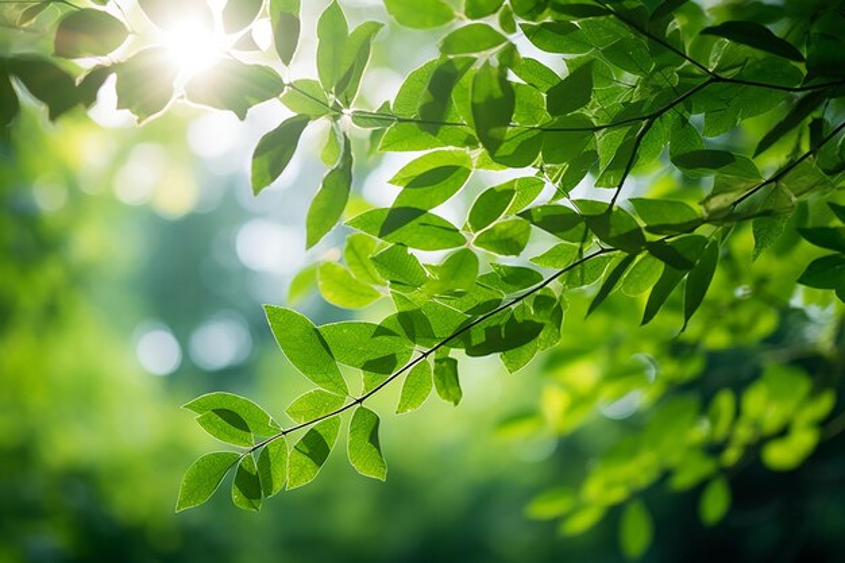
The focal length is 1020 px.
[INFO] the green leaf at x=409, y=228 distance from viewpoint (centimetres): 48.3
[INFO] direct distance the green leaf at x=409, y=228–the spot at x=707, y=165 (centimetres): 14.2
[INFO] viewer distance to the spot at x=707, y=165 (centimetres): 47.5
